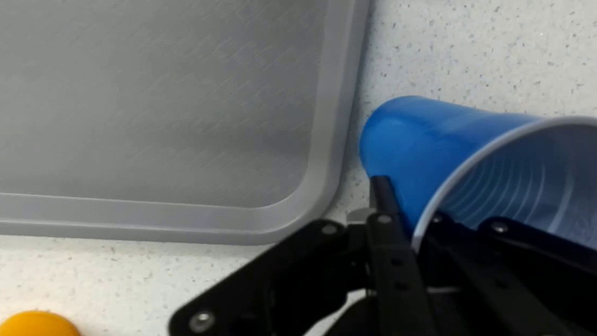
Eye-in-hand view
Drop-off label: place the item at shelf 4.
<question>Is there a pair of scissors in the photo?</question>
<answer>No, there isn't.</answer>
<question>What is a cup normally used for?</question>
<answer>A cup is normally used for holding drinks.</answer>
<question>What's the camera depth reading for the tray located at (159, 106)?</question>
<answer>23.7 cm.</answer>
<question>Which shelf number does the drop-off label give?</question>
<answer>Shelf 4.</answer>
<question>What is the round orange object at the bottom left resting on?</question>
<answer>It is resting on the speckled white surface.</answer>
